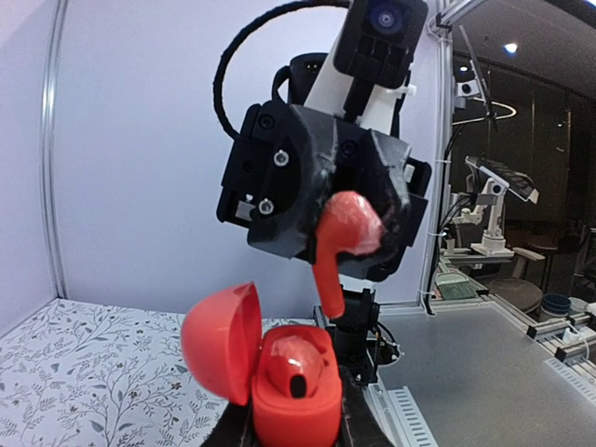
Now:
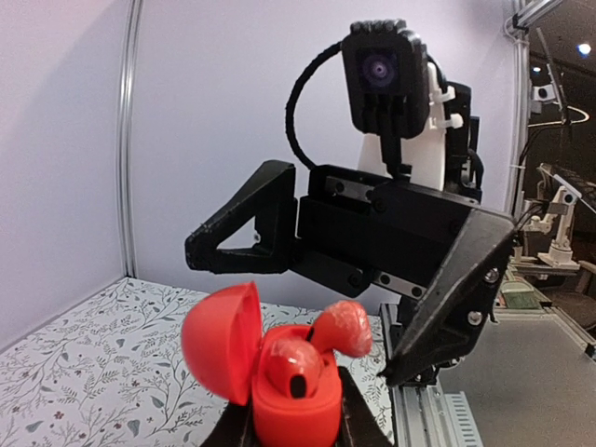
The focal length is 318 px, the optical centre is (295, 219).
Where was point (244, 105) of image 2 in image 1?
[164, 114]
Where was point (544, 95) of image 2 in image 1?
[468, 90]
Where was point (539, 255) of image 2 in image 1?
[472, 246]
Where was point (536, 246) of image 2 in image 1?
[469, 237]
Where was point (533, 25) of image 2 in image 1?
[455, 23]
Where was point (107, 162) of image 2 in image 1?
[30, 179]
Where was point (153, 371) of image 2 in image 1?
[89, 394]
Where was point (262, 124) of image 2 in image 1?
[182, 132]
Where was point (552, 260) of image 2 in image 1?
[486, 249]
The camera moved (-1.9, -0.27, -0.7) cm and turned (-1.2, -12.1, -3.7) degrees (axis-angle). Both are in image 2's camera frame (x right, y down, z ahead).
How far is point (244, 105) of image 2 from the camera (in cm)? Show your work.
Match in image 1: (164, 114)
Lens distortion: too large to triangulate
Depth by eye ~ 72.7 cm
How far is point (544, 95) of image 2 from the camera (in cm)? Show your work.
Match in image 1: (468, 90)
Lens distortion: too large to triangulate
Depth by eye ~ 55.8 cm
